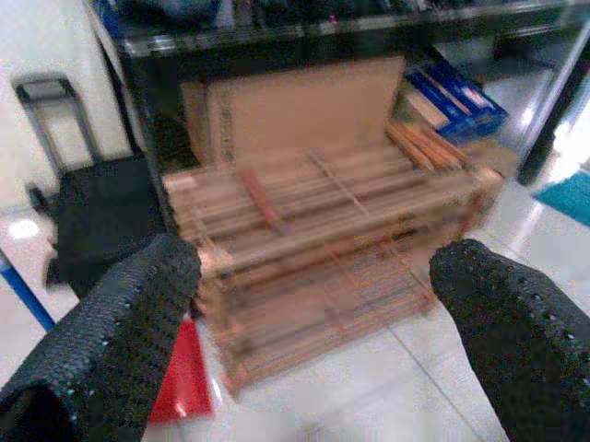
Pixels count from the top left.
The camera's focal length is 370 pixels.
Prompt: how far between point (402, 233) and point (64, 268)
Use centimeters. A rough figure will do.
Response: 75

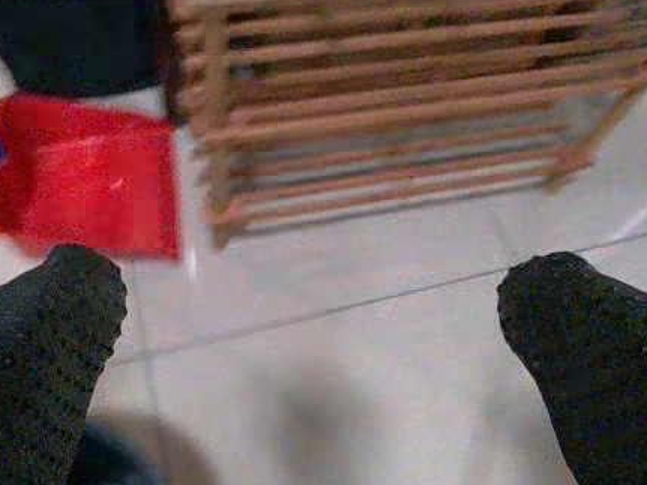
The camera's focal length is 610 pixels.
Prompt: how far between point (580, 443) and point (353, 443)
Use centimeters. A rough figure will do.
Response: 67

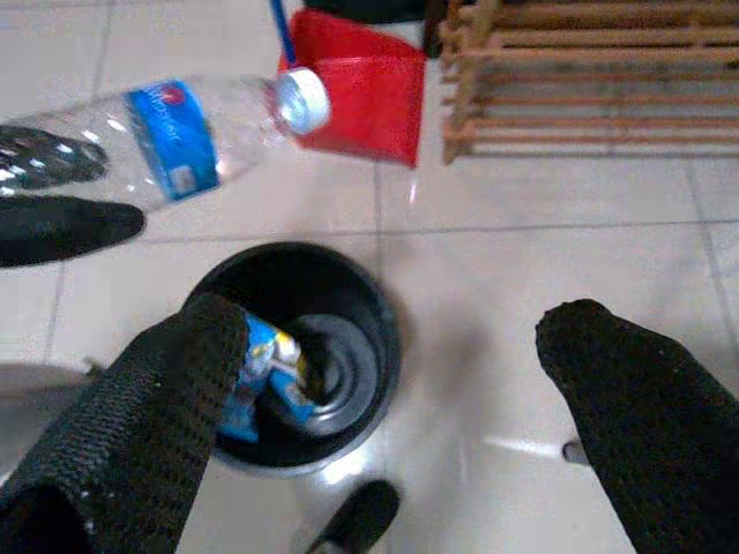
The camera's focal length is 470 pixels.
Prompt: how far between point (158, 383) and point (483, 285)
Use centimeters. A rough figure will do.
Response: 69

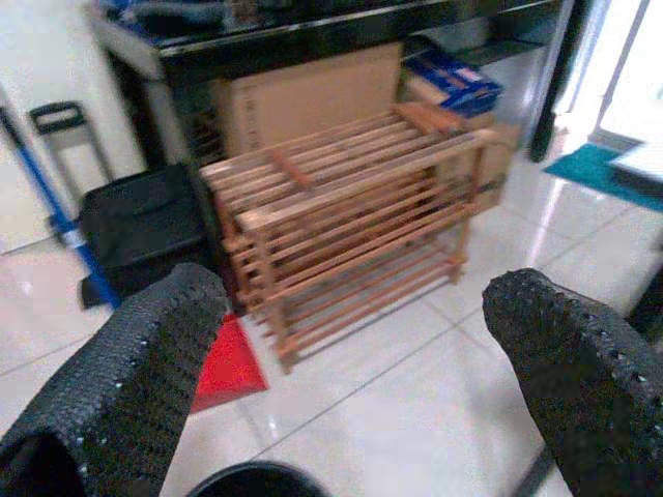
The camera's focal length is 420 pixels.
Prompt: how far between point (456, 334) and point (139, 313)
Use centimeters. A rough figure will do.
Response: 101

